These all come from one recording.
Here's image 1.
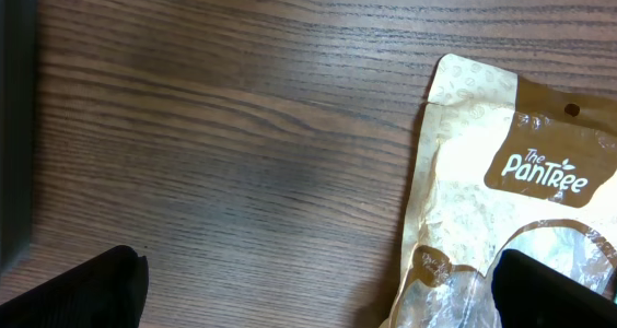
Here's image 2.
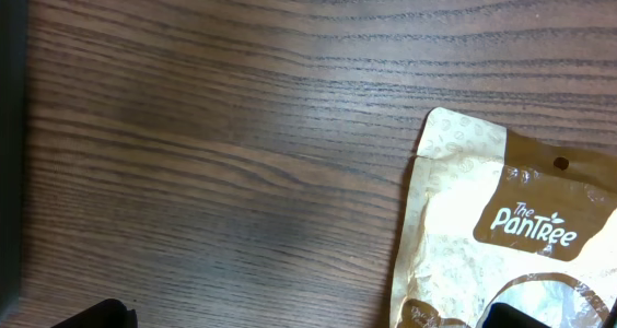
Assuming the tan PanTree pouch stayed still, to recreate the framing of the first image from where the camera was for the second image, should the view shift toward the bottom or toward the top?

toward the bottom

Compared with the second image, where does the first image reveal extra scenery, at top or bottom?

bottom

